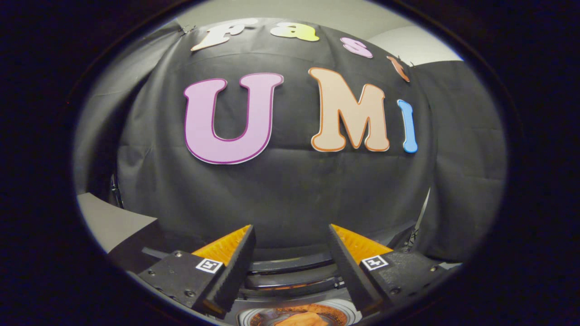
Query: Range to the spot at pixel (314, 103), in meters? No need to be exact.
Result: 0.38 m
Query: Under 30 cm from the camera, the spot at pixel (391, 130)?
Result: nope
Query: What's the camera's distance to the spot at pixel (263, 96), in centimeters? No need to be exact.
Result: 34 cm
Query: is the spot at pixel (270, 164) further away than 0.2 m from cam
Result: yep
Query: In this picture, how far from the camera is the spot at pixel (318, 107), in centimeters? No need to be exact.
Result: 38 cm
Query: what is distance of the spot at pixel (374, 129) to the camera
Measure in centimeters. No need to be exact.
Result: 43 cm
